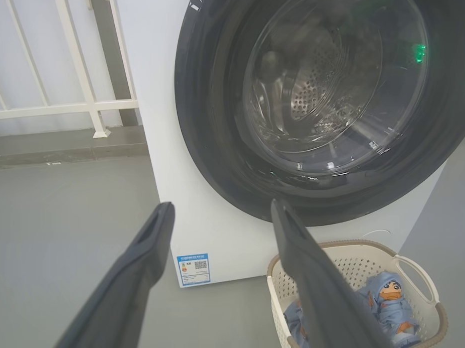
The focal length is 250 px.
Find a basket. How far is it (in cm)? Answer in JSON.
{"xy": [361, 257], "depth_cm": 53.6}
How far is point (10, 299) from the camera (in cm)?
53.9
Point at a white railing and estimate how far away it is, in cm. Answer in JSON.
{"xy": [91, 107], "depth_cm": 91.7}
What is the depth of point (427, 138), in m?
0.408
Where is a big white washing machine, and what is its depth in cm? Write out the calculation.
Location: (313, 88)
Opposite edges: (146, 137), (462, 137)
Span in the image = 462 − 146 = 316 px
Actual span ≈ 50.7 cm
Distance = focal length × actual span / span in the image = 250 × 50.7 / 316 = 40.1 cm
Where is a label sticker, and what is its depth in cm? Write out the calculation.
Location: (193, 264)
Opposite edges: (179, 271), (208, 268)
Span in the image = √((208 − 179)² + (271 − 268)²) = 29 px
Actual span ≈ 6.0 cm
Distance = focal length × actual span / span in the image = 250 × 6.0 / 29 = 51.7 cm
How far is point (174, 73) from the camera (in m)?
0.306
